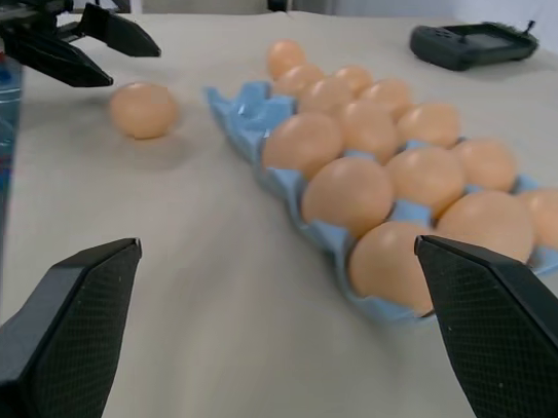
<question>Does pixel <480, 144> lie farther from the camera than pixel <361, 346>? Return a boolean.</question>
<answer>True</answer>
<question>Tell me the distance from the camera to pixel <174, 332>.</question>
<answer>The z-distance from the camera to pixel <174, 332> is 16.8cm.</answer>
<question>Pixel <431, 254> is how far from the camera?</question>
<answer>In this image, the depth of pixel <431, 254> is roughly 9.9cm.</answer>
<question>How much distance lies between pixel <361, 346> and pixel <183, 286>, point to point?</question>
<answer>A string stretched from pixel <361, 346> to pixel <183, 286> would measure 8.5cm.</answer>
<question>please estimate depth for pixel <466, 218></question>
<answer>The estimated depth of pixel <466, 218> from the camera is 19.0cm.</answer>
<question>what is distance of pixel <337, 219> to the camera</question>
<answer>Relative to the camera, pixel <337, 219> sits at a depth of 19.3cm.</answer>
